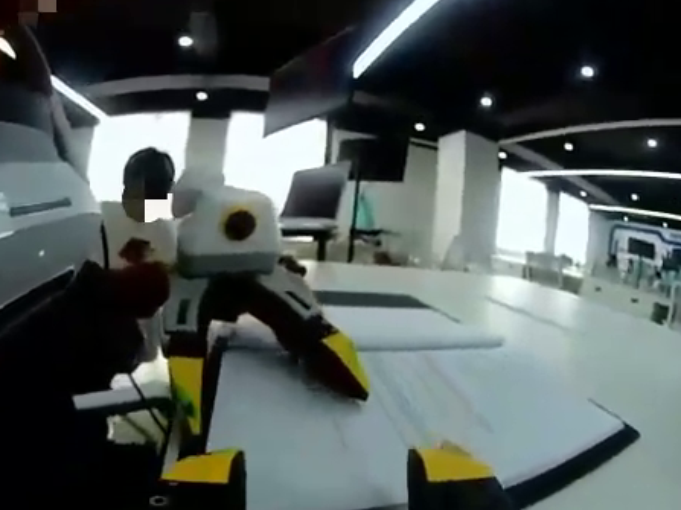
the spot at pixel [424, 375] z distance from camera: 25.7 centimeters.
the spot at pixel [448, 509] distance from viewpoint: 5.8 centimeters.
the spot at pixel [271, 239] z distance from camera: 25.4 centimeters.
